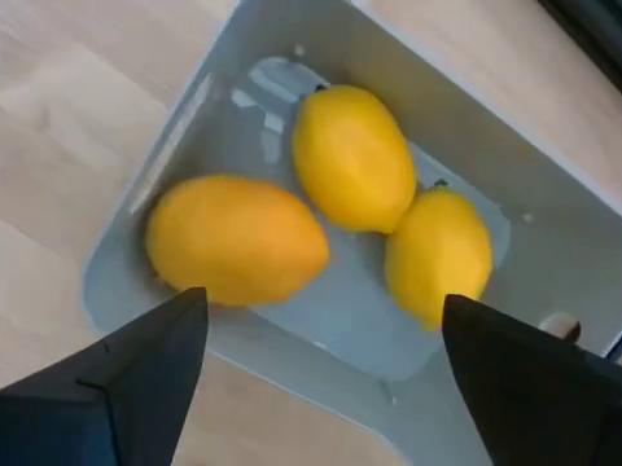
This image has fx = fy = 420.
Input: If only the right half of the picture were blacked out, would the tray at (575, 246) be mostly blacked out too?
[A] no [B] yes
Output: B
Input: Suppose two copies of the tray at (575, 246) slid sideways at the same speed in opposite directions. Which way, left or right, is the one that exits the photo last going?
[A] left [B] right
Output: A
